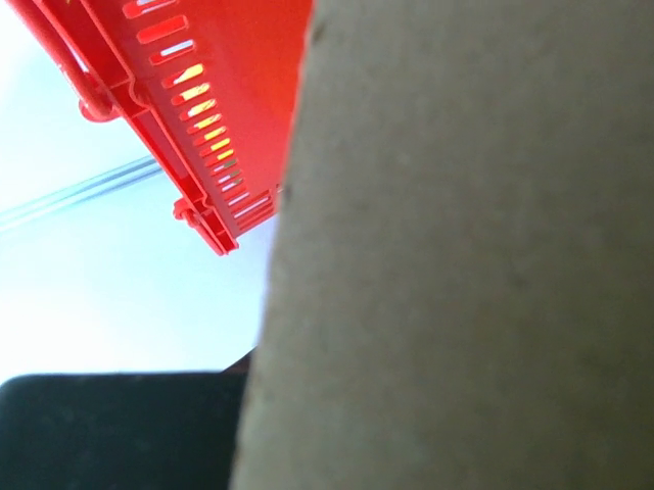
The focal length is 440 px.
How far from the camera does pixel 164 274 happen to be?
83.6 centimetres

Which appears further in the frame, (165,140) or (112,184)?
(112,184)

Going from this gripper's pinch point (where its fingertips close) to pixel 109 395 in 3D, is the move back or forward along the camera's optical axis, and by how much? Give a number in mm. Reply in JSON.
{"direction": "back", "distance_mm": 116}

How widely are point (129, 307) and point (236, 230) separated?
48.3 cm

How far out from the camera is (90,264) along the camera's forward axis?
837mm

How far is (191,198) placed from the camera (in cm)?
33.1

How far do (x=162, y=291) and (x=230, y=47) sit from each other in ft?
2.218

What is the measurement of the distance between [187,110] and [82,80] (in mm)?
69

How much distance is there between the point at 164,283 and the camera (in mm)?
832

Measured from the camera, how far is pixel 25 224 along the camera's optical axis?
85.2 centimetres

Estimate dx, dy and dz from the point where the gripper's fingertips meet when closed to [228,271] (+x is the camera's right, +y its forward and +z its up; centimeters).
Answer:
(-18.4, 69.0, -3.3)

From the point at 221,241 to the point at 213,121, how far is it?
177 millimetres

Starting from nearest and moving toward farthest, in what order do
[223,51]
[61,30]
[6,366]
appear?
1. [61,30]
2. [223,51]
3. [6,366]

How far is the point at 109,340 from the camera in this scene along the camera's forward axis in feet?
2.640

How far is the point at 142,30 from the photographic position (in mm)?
193

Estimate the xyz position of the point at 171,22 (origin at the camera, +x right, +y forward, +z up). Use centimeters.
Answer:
(-7.2, 20.1, 10.2)

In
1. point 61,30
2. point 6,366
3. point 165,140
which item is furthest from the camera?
point 6,366

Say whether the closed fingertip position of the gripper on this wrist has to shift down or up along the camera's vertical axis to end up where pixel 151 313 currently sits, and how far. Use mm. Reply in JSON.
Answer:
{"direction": "down", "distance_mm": 111}

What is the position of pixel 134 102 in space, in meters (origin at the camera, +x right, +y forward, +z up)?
(-0.096, 0.218, 0.071)

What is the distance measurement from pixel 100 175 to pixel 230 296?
351 mm

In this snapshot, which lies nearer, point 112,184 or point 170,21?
point 170,21

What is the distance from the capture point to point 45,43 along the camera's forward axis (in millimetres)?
169

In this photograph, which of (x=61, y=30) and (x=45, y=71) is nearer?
(x=61, y=30)

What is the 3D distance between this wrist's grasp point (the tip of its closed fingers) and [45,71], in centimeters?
62.2

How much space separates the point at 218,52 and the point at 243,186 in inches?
6.20

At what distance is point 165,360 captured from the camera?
31.42 inches

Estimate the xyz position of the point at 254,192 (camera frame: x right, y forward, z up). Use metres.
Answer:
(-0.066, 0.403, 0.048)
